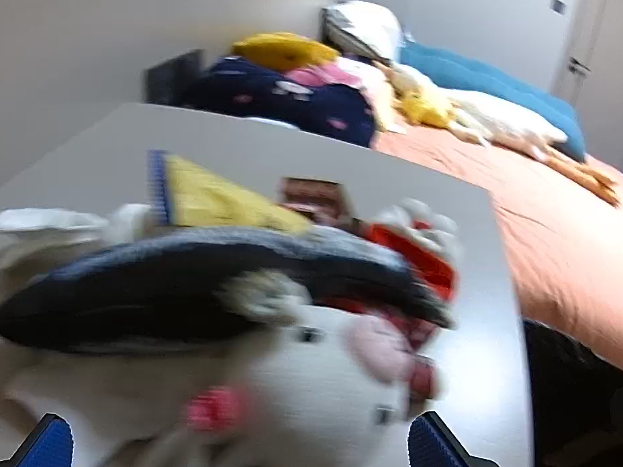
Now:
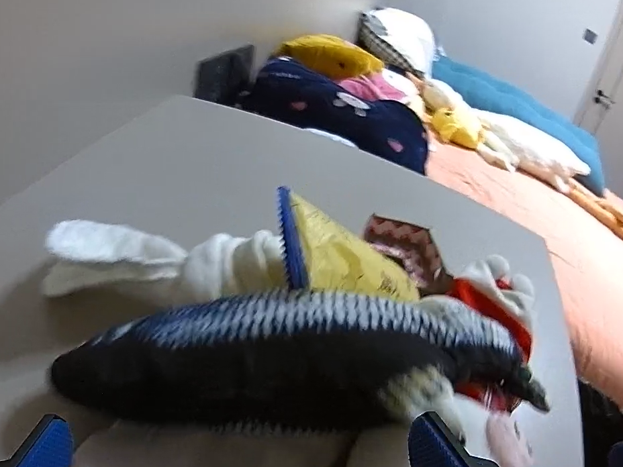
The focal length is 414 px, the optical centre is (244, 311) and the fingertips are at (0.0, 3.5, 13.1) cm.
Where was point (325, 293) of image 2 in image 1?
[193, 227]
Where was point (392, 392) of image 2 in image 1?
[225, 290]
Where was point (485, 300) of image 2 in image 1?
[398, 240]
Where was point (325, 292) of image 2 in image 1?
[194, 226]
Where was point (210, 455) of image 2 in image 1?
[119, 378]
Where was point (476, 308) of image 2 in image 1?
[385, 245]
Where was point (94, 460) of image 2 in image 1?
[24, 387]
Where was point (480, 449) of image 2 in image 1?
[334, 348]
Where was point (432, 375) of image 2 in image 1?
[273, 277]
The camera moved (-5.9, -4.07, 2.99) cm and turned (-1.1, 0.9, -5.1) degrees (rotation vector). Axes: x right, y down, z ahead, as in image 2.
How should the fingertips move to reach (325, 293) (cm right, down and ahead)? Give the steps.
Same point in image 1: (193, 227)
Lens distortion: small
With the camera's turn undone = (193, 227) rotated by (1.1, -0.9, 5.1) degrees = (194, 214)
Parallax in x = 194 − 325 = -131 px
Pixels from centre = 194 − 244 = -50 px
Depth = (focal length × move right − pixels from centre × move ahead) / parallax = (414 × (-5.9) − (-50) × 2.99) / (-131) = (-2442.6 − (-149.5)) / (-131) = -2293.1 / (-131) = 17.5 cm
Right of the camera = (x − centre x) × depth / focal length = (325 − 244) × 17.5 / 414 = 3.4 cm
Down from the camera = (y − centre y) × depth / focal length = (293 − 311) × 17.5 / 414 = -0.8 cm
Offset = (right, down, depth) − fingertips = (3.4, -0.8, 17.5) − (0.0, 3.5, 13.1) = (3.4, -4.3, 4.4) cm
Between the fingers? no
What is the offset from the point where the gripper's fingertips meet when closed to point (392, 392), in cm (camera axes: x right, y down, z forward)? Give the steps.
Same point in image 1: (225, 290)
Lens distortion: small
With the camera's turn undone = (225, 290) rotated by (1.1, -0.9, 5.1) degrees = (221, 280)
Parallax in x = 221 − 392 = -171 px
Pixels from centre = 221 − 244 = -23 px
Depth = (focal length × move right − pixels from centre × move ahead) / parallax = (414 × (-5.9) − (-23) × 2.99) / (-171) = (-2442.6 − (-68.77)) / (-171) = -2373.83 / (-171) = 13.9 cm
Right of the camera ≈ 5.3 cm
Down from the camera ≈ 2.9 cm
Offset = (right, down, depth) − fingertips = (5.3, 2.9, 13.9) − (0.0, 3.5, 13.1) = (5.3, -0.6, 0.8) cm
Between the fingers? no
